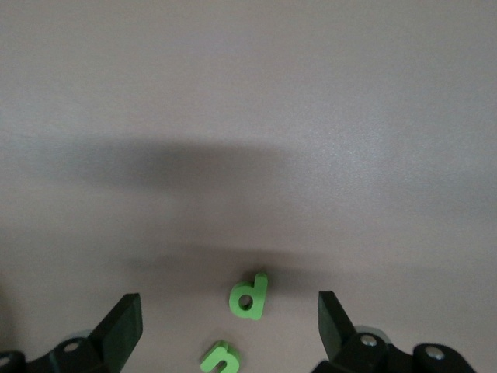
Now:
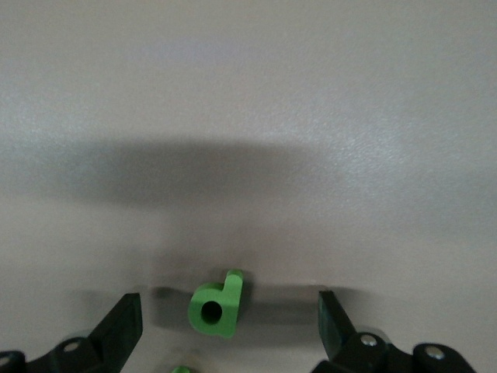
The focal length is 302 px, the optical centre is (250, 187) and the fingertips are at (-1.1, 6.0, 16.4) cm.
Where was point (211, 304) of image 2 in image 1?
[245, 297]
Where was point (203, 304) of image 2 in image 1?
[240, 296]
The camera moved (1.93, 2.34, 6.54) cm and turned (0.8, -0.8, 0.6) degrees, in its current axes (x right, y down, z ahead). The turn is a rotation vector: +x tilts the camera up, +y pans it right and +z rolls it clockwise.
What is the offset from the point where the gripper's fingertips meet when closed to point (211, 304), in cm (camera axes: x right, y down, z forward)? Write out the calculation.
Same point in image 1: (245, 297)
Lens distortion: small
Corrected for the turn = (245, 297) rotated by (-0.8, 0.8, -0.6) degrees = (250, 302)
Shift in x = 250 - 211 = 39 px
Pixels from centre = 250 - 250 = 0 px
Depth = (focal length × move right - pixels from centre × move ahead) / shift = (302 × 1.93 - 0 × 6.54) / 39 = (582.86 - 0) / 39 = 582.86 / 39 = 14.9 cm
Right of the camera = (x - centre x) × depth / focal length = (211 - 250) × 14.9 / 302 = -1.9 cm
Down from the camera = (y - centre y) × depth / focal length = (304 - 187) × 14.9 / 302 = 5.8 cm
From the fingertips = (right, down, depth) - fingertips = (-1.9, 5.8, 14.9) - (-1.1, 6.0, 16.4) = (-0.8, -0.2, -1.5) cm
Would closing now pinch that exact spot? yes
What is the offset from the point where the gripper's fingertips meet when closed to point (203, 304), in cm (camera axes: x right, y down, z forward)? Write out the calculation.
Same point in image 1: (240, 296)
Lens distortion: small
Corrected for the turn = (240, 296) rotated by (-0.8, 0.8, -0.6) degrees = (245, 301)
Shift in x = 245 - 203 = 42 px
Pixels from centre = 245 - 250 = -5 px
Depth = (focal length × move right - pixels from centre × move ahead) / shift = (302 × 1.93 - (-5) × 6.54) / 42 = (582.86 - (-32.7)) / 42 = 615.56 / 42 = 14.7 cm
Right of the camera = (x - centre x) × depth / focal length = (203 - 250) × 14.7 / 302 = -2.3 cm
Down from the camera = (y - centre y) × depth / focal length = (304 - 187) × 14.7 / 302 = 5.7 cm
From the fingertips = (right, down, depth) - fingertips = (-2.3, 5.7, 14.7) - (-1.1, 6.0, 16.4) = (-1.2, -0.3, -1.7) cm
Would closing now pinch that exact spot? yes
